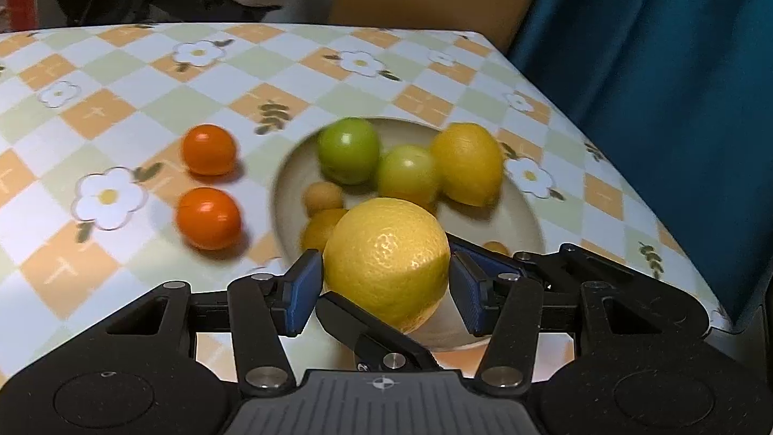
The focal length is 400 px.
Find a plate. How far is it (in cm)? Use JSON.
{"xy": [510, 224], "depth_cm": 29.9}
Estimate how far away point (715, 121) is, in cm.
37.5
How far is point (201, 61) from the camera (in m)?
0.367
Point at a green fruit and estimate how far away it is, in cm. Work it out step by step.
Position in the image: (347, 147)
Edge pixels: (348, 118), (348, 184)
Size in the image = 184 - 118 = 66 px
Actual size ~ 4.6 cm
Distance = focal length * actual size / size in the image = 400 * 4.6 / 66 = 27.9 cm
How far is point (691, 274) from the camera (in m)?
0.335
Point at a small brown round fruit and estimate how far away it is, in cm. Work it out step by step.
Position in the image: (323, 195)
Edge pixels: (302, 202), (342, 191)
Size in the image = sqrt((342 - 302)**2 + (202 - 191)**2) = 41 px
Actual size ~ 2.7 cm
Distance = focal length * actual size / size in the image = 400 * 2.7 / 41 = 26.3 cm
